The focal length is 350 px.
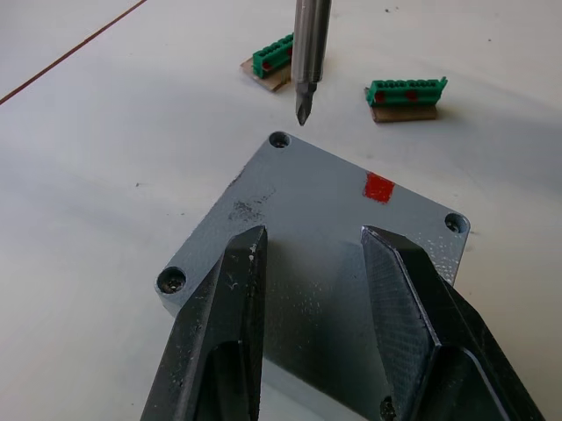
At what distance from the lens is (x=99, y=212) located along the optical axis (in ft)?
0.540

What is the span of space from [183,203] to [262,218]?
76 mm

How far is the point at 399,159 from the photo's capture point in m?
0.201

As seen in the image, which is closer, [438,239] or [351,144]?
[438,239]

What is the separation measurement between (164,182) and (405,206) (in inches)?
4.69

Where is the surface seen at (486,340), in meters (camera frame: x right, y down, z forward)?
(0.037, 0.023, 0.061)

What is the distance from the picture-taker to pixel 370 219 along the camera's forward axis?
11.3 centimetres

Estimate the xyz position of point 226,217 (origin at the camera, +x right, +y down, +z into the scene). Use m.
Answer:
(-0.017, 0.002, 0.109)

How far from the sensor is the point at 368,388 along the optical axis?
8.2 centimetres

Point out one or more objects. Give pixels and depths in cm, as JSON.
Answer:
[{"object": "grey lid", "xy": [333, 219], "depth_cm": 11.2}]

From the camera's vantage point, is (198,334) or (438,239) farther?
(438,239)

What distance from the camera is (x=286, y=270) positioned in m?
0.102

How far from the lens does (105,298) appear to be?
0.473 feet

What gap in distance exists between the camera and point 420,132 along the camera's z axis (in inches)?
8.39

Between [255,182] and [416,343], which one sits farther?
[255,182]

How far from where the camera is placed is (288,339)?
0.091 meters

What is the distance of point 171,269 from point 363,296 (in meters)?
0.055
